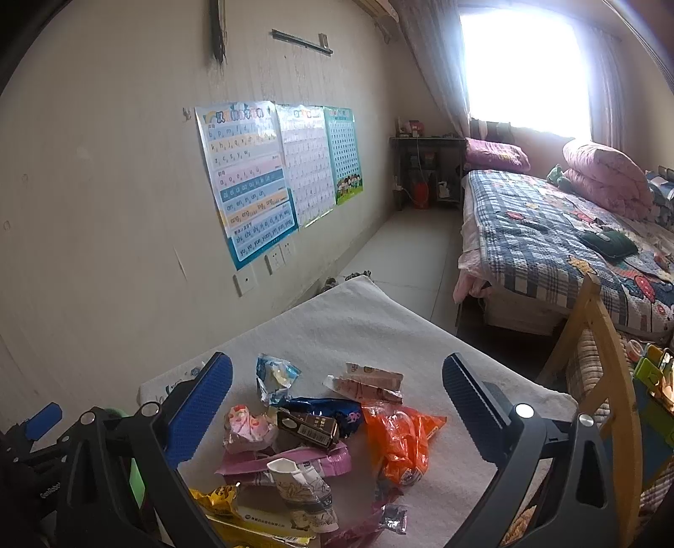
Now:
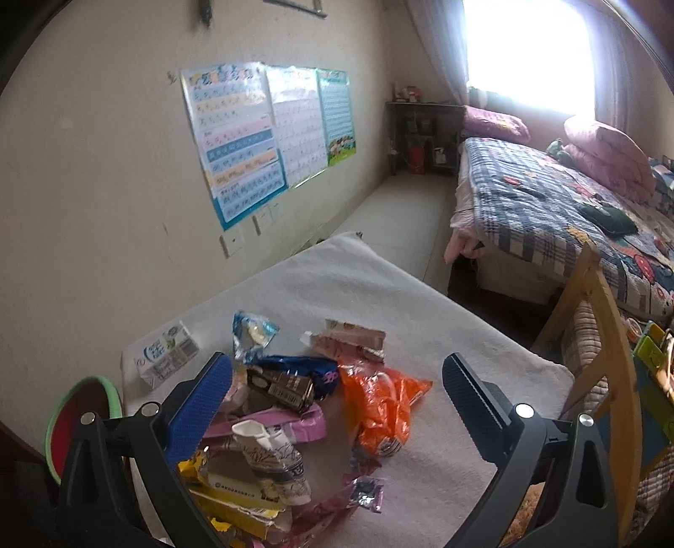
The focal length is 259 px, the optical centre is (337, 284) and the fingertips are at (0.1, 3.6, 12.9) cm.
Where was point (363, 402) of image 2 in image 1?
[386, 439]
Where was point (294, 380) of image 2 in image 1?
[320, 421]
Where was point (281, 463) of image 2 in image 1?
[314, 495]
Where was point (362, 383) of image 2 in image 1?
[383, 422]
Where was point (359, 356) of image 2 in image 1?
[379, 397]
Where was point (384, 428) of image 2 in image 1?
[406, 461]
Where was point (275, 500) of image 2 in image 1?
[305, 529]
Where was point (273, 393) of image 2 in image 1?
[302, 433]
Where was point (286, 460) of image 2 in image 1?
[317, 493]
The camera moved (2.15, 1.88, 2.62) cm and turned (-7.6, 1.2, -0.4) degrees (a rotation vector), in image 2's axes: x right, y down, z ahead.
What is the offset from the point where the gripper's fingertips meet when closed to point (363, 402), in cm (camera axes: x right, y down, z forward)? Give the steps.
In image 1: (386, 439)
Lens distortion: too large to triangulate
Estimated depth ≈ 24.1 cm
Right of the camera ≈ 2.7 cm
Down from the camera ≈ 12.0 cm
From the fingertips = (right, down, depth) - fingertips = (2.7, 12.0, 24.1) - (0.1, 3.6, 12.9) = (2.6, 8.4, 11.2) cm
Between the fingers? no
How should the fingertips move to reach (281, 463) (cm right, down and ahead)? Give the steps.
In image 1: (314, 495)
Lens distortion: too large to triangulate
Estimated depth ≈ 18.0 cm
Right of the camera ≈ -4.8 cm
Down from the camera ≈ 15.4 cm
From the fingertips = (right, down, depth) - fingertips = (-4.8, 15.4, 18.0) - (0.1, 3.6, 12.9) = (-4.9, 11.8, 5.1) cm
Between the fingers? no
